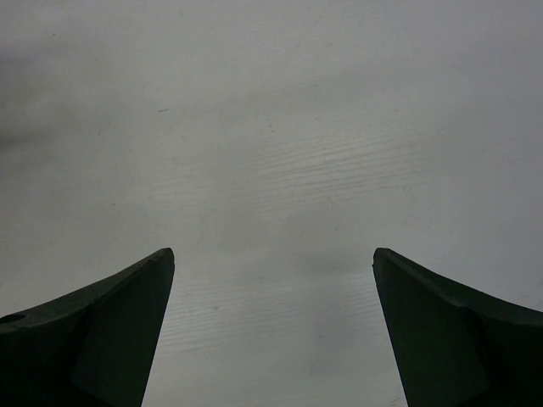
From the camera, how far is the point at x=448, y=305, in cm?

8.6 cm

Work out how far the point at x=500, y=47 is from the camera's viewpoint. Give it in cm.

24.7 cm

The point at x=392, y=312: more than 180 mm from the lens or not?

no

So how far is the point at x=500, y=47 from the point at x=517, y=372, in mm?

268 mm

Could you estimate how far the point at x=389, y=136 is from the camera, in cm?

25.7 cm

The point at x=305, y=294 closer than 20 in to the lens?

yes

